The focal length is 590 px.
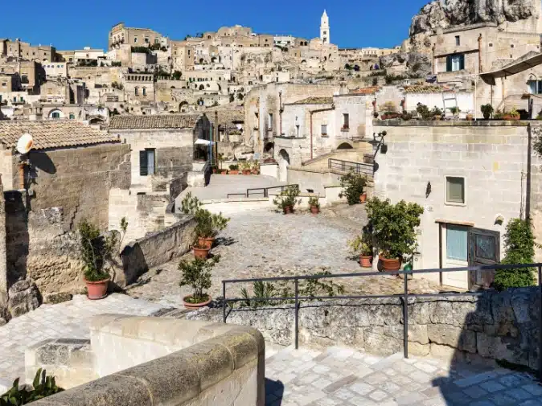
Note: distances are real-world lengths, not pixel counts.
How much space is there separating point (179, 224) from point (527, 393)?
12135 millimetres

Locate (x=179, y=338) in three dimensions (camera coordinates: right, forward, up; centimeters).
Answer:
(-78, 500, -115)

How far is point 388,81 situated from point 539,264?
7042cm

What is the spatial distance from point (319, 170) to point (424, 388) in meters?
25.1

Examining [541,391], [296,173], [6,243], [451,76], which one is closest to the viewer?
[541,391]

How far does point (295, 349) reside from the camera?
8496 mm

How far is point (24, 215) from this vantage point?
1216 cm

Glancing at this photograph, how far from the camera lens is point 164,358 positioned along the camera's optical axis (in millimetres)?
3956

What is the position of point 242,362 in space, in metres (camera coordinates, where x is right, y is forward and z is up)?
(-0.22, 4.51, -1.23)

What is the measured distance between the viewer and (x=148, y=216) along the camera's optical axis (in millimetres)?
18356

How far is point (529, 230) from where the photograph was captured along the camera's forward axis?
42.0ft

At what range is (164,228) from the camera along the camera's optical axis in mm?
16863

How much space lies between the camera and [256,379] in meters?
4.78

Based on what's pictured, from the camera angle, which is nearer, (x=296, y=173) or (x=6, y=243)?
(x=6, y=243)

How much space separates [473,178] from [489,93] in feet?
25.2

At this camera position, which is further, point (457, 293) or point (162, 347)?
point (457, 293)

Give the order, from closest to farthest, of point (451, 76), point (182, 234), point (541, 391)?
point (541, 391)
point (182, 234)
point (451, 76)

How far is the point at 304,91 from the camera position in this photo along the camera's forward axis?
46.9 m

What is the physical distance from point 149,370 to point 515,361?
14.7ft

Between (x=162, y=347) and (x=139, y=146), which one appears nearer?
(x=162, y=347)

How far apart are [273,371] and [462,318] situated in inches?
95.3

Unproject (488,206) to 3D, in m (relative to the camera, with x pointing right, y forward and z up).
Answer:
(4.97, 13.53, -0.07)

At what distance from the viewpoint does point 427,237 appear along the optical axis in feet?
48.1
